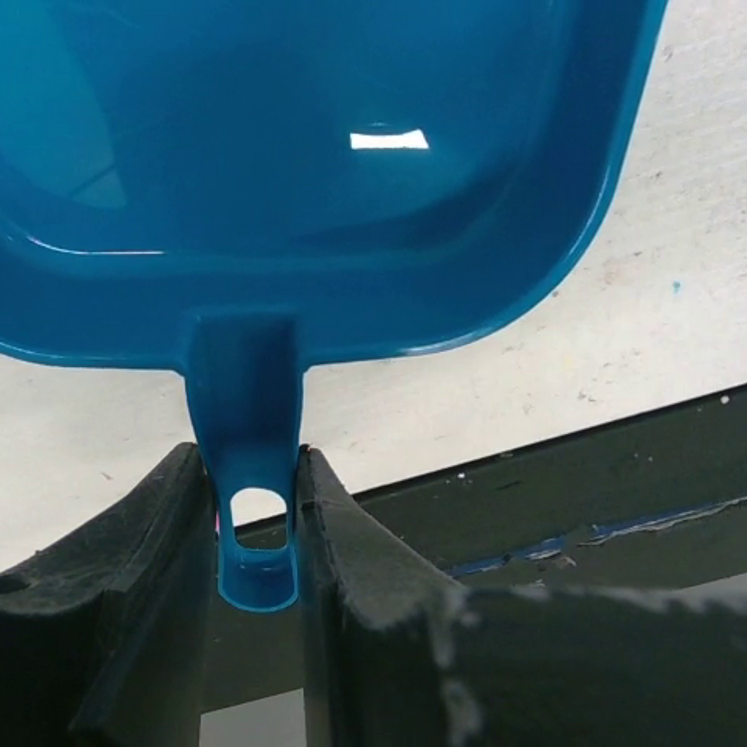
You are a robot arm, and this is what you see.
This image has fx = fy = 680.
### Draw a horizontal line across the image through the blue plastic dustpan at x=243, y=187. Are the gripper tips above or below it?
below

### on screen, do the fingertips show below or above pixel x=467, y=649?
above

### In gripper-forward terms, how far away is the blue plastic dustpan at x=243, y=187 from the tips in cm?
3.7

